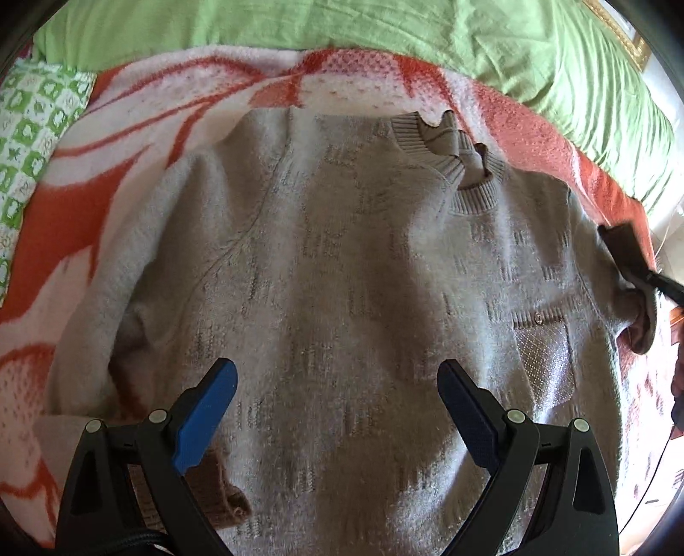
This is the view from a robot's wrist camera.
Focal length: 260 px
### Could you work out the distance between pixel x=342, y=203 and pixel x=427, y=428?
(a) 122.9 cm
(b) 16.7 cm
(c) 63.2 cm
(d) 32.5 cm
(b) 16.7 cm

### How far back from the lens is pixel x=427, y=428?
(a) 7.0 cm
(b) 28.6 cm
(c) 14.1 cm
(c) 14.1 cm

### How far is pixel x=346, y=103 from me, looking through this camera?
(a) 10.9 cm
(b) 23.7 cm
(b) 23.7 cm

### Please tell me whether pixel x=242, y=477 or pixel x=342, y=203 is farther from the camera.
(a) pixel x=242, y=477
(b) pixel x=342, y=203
(b) pixel x=342, y=203

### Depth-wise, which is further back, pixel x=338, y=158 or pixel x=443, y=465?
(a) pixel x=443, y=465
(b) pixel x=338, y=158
(b) pixel x=338, y=158

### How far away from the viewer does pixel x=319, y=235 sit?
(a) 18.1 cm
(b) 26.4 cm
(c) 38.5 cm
(a) 18.1 cm

